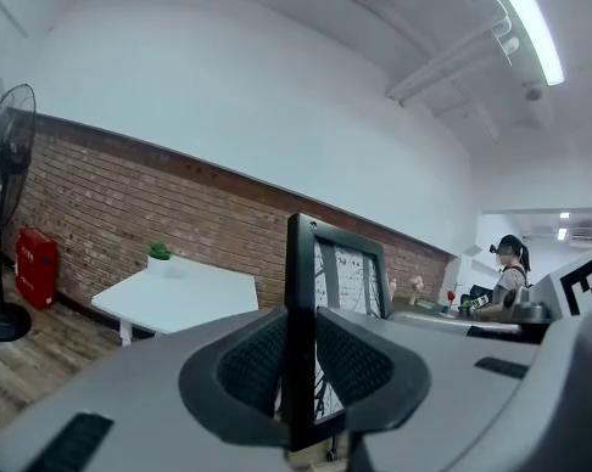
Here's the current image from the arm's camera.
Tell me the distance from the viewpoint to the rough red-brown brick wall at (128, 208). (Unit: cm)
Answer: 103.0 cm
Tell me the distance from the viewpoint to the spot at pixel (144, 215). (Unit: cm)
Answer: 107.4 cm
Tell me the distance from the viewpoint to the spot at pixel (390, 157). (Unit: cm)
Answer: 150.3 cm
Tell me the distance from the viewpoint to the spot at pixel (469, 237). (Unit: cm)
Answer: 215.6 cm
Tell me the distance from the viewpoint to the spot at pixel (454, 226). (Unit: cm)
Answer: 196.9 cm
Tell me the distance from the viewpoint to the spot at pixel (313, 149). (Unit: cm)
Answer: 126.7 cm
